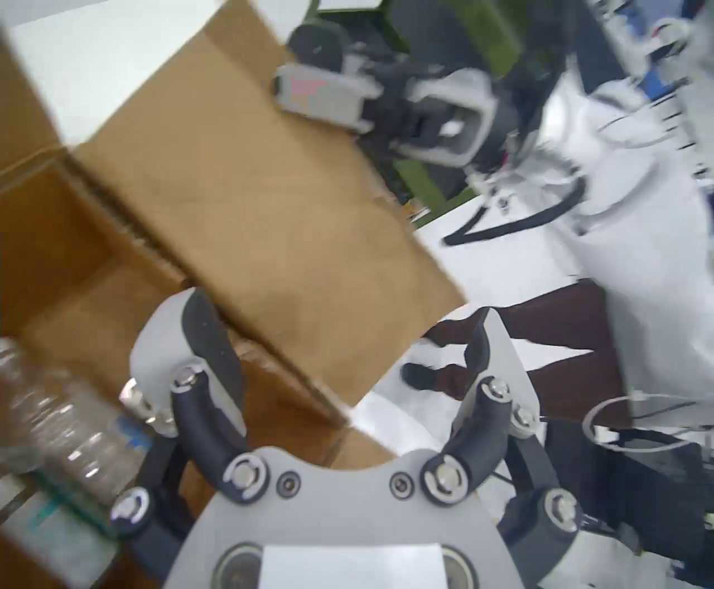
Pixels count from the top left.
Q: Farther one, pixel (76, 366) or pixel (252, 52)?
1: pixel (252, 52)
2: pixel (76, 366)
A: 2
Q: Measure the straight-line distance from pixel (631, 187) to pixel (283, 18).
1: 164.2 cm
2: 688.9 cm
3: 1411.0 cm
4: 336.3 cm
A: 1
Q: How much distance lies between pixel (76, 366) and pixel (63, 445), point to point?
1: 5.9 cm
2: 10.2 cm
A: 1
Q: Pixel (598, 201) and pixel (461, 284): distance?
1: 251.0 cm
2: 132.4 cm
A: 2
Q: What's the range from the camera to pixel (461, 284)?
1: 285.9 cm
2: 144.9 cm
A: 2
